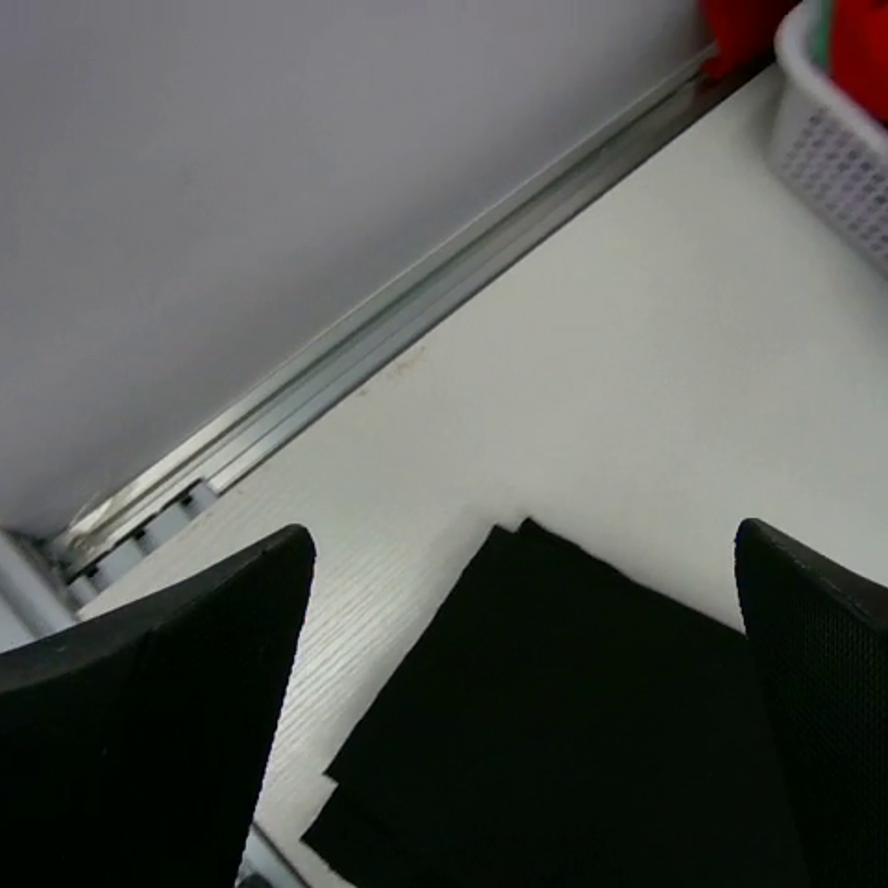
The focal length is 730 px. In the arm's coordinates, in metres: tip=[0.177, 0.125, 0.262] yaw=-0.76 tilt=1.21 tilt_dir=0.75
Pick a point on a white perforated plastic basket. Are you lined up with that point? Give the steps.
White perforated plastic basket: at (885, 206)
Spot straight below the gripper: (446, 631)
Error right in the image ≈ 0.261 m
Error up in the image ≈ 0.255 m
Image right, in the arm's axes = (cos(yaw), sin(yaw)) = (cos(-0.76), sin(-0.76)) = (0.725, -0.689)
Image up, in the arm's axes = (-sin(yaw), cos(yaw)) = (0.689, 0.725)
Move = error right × image right + error up × image up = 0.261 × (0.725, -0.689) + 0.255 × (0.689, 0.725) = (0.365, 0.005) m
Target = tip + move = (0.177, 0.125) + (0.365, 0.005) = (0.542, 0.130) m
Distance to move = √(0.365² + 0.005²) = 0.365 m
Lined up (within 0.02 m)? 0.365 ≥ 0.02, so no
